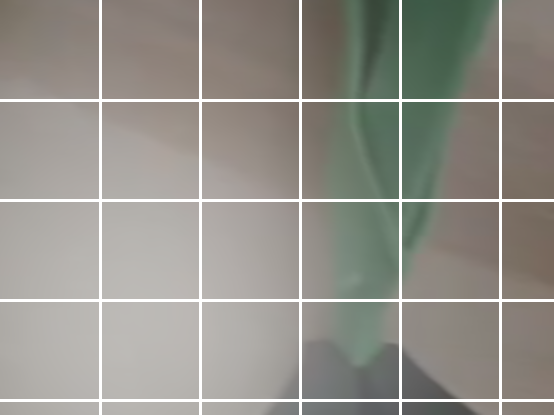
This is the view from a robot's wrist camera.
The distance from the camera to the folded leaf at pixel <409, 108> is 9.6 cm.
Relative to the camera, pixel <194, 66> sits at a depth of 10.0 cm.
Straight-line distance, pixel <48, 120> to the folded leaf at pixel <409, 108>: 4.9 cm.
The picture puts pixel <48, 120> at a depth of 10.0 cm.
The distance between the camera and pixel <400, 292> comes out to 10.5 cm.
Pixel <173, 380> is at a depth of 10.5 cm.
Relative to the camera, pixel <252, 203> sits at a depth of 10.3 cm.
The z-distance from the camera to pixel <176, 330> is 10.4 cm.
